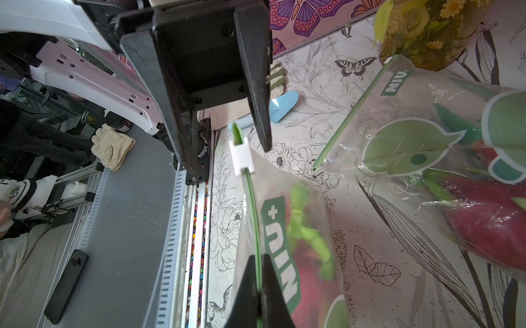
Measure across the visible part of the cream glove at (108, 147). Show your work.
Actual size ≈ 12.2 cm
Edge pixels: (100, 160), (118, 132)
Size in the image = √((118 − 100)² + (160 − 132)²) = 33 px
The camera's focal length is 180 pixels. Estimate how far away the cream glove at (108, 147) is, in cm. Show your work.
Depth = focal length × actual size ÷ size in the image = 180 × 12.2 ÷ 33 = 66.5 cm
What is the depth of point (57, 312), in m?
0.508
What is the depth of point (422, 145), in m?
0.257
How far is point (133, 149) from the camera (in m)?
0.690
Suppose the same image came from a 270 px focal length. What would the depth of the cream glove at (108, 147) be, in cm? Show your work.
Depth = focal length × actual size ÷ size in the image = 270 × 12.2 ÷ 33 = 99.8 cm
